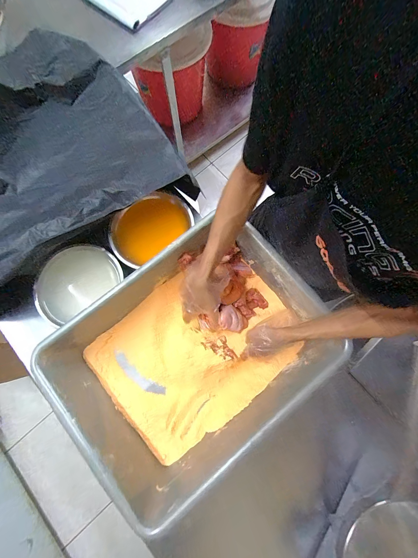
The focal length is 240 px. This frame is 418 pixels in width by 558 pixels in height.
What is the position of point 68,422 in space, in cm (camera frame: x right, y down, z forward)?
(-29.1, 29.7, 48.6)

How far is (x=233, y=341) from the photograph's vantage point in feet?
1.989

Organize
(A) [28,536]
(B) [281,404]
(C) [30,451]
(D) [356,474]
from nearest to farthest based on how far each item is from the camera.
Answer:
(B) [281,404]
(D) [356,474]
(A) [28,536]
(C) [30,451]

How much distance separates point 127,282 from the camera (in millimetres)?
536

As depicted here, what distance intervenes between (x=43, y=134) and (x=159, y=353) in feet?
2.470

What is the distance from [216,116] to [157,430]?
1.825 metres

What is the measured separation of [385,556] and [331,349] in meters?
0.551

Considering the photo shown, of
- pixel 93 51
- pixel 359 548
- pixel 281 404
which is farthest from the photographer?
pixel 93 51

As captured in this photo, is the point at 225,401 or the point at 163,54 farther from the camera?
the point at 163,54

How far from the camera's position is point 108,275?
79.2cm

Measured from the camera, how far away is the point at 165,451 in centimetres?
59.2

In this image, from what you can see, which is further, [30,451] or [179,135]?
[30,451]

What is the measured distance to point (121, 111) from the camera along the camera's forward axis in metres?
0.908

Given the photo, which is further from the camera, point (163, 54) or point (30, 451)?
point (30, 451)

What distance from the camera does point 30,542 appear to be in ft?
3.687

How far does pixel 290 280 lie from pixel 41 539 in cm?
175.1

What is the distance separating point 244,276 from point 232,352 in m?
0.209

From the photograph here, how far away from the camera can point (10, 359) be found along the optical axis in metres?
1.161

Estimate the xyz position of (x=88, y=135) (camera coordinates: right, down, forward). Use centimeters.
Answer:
(-46.2, -54.9, 90.2)

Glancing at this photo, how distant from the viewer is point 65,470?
1364 mm

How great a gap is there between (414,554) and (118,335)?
2.991 feet

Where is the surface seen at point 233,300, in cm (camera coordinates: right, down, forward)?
(6.2, 5.4, 58.8)

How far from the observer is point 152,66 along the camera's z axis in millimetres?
916
